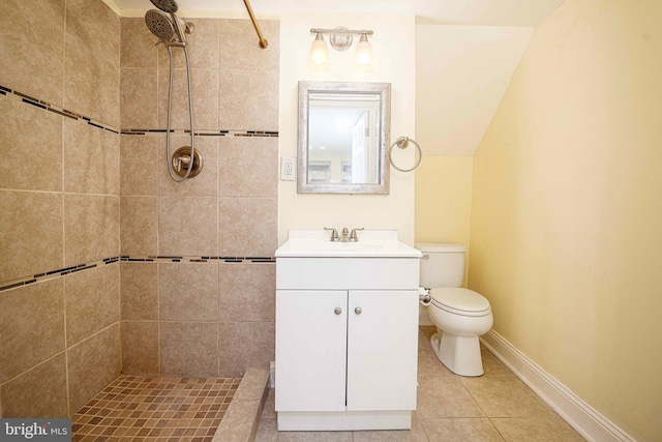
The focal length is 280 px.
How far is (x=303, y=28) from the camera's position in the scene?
1545mm

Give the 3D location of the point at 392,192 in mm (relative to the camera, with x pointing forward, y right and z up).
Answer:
(1593, 351, 165)

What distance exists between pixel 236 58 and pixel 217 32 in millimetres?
169

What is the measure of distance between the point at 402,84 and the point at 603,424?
5.91ft

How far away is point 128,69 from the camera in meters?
1.52

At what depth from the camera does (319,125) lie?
5.09 feet

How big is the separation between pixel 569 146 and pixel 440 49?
0.93 m

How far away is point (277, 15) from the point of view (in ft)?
5.05

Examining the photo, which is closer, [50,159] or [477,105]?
[50,159]

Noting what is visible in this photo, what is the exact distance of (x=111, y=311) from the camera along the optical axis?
1491mm

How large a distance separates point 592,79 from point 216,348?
7.49 ft

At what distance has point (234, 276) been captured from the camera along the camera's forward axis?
1.57 meters

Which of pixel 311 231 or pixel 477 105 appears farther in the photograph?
pixel 477 105

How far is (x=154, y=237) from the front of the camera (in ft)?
5.11

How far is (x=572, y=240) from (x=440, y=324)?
2.68 ft

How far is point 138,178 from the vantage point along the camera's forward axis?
1543 millimetres

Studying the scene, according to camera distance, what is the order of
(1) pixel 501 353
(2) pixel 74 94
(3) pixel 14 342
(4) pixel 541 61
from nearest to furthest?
(3) pixel 14 342 < (2) pixel 74 94 < (4) pixel 541 61 < (1) pixel 501 353

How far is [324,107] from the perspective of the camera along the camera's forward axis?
1554 millimetres

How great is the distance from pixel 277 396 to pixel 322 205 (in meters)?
0.95

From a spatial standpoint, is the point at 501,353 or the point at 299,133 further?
the point at 501,353

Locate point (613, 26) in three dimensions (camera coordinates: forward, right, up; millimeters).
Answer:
(1155, 1171, 805)

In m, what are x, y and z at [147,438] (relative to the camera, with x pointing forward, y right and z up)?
(1.16, -0.76, -0.90)

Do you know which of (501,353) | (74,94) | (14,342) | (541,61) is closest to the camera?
(14,342)
